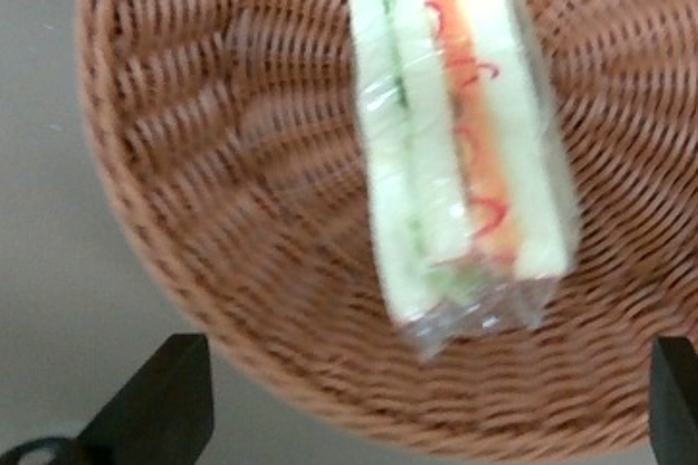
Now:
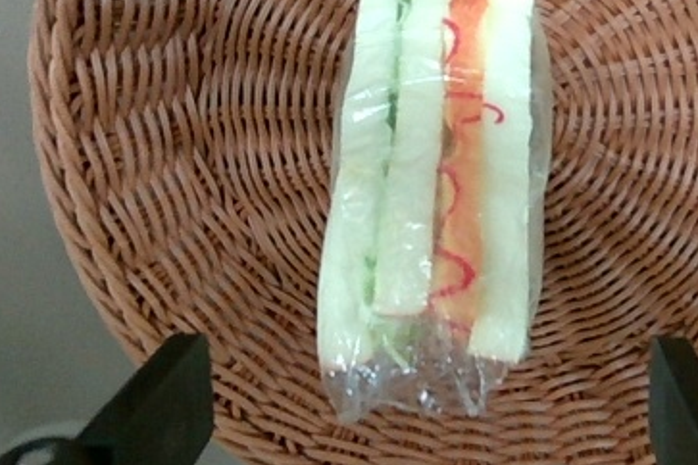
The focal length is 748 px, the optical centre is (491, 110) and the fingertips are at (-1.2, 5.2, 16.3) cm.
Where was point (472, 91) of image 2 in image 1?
[465, 56]
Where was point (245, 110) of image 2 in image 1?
[284, 135]
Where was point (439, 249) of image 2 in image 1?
[471, 198]
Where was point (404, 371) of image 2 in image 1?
[466, 305]
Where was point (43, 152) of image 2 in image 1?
[121, 217]
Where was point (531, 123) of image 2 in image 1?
[523, 70]
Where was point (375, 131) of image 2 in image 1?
[391, 114]
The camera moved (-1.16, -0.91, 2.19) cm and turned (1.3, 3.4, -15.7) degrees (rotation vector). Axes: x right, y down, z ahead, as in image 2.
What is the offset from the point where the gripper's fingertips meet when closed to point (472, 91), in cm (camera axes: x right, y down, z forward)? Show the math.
In image 1: (465, 56)
Lens distortion: small
Without the rotation = (465, 56) rotated by (-1.3, -3.4, 15.7) degrees = (434, 62)
Disparity in x = 434 - 472 = -38 px
Pixels from centre = 434 - 491 = -57 px
Depth = (focal length · move right - pixels from centre · move ahead) / disparity = (748 · (-1.16) - (-57) · 2.19) / (-38) = (-867.68 - (-124.83)) / (-38) = -742.85 / (-38) = 19.5 cm
Right of the camera = (x - centre x) · depth / focal length = (472 - 491) · 19.5 / 748 = -0.5 cm
Down from the camera = (y - centre y) · depth / focal length = (91 - 110) · 19.5 / 748 = -0.5 cm
From the fingertips = (right, down, depth) - fingertips = (-0.5, -0.5, 19.5) - (-1.2, 5.2, 16.3) = (0.7, -5.7, 3.2) cm
Between the fingers? no
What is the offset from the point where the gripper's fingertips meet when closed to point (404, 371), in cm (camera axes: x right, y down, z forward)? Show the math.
In image 1: (466, 305)
Lens distortion: small
Without the rotation = (466, 305) rotated by (-1.3, -3.4, 15.7) degrees = (367, 304)
Disparity in y = 304 - 371 = -67 px
Pixels from centre = 304 - 110 = 194 px
Depth = (focal length · move down - pixels from centre · move ahead) / disparity = (748 · (-0.91) - 194 · 2.19) / (-67) = (-680.68 - 424.86) / (-67) = -1105.54 / (-67) = 16.5 cm
Right of the camera = (x - centre x) · depth / focal length = (404 - 491) · 16.5 / 748 = -1.9 cm
Down from the camera = (y - centre y) · depth / focal length = (371 - 110) · 16.5 / 748 = 5.8 cm
From the fingertips = (right, down, depth) - fingertips = (-1.9, 5.8, 16.5) - (-1.2, 5.2, 16.3) = (-0.7, 0.6, 0.2) cm
Between the fingers? yes
